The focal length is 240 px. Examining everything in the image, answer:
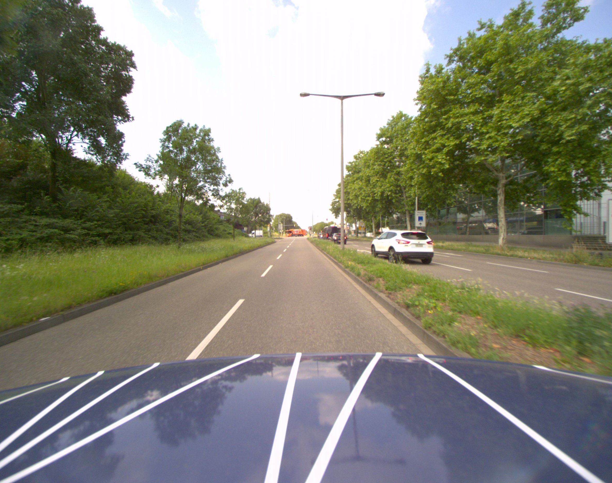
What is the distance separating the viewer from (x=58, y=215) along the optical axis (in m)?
12.6

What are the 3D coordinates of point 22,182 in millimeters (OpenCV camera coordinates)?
(-14714, -3081, 11739)

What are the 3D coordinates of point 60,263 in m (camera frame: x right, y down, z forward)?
(-10.00, 0.87, 9.35)

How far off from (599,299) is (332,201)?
56514mm

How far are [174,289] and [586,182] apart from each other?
2012 centimetres

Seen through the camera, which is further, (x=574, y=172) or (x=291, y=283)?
(x=574, y=172)

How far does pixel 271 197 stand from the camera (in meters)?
66.3

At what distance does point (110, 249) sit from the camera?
13.4 metres

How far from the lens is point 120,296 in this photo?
5951 mm

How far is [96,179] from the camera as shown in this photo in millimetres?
14947

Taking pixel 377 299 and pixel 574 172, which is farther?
pixel 574 172

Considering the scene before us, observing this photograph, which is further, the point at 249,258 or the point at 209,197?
the point at 209,197

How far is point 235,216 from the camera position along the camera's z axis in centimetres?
3146

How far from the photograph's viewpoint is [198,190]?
16.6 m

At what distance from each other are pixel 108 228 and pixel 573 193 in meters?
29.1

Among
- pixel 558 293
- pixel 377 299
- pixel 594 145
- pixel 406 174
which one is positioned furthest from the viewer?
pixel 406 174

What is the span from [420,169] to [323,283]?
1376 cm

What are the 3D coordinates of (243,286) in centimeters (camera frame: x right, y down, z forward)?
(-200, 145, 757)

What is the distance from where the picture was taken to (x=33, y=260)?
8.65 meters

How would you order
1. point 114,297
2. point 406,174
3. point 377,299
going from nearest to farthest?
point 377,299
point 114,297
point 406,174

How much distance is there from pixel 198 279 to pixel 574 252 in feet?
84.3

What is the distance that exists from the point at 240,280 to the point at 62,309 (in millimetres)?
4622

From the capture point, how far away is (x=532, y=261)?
44.1ft
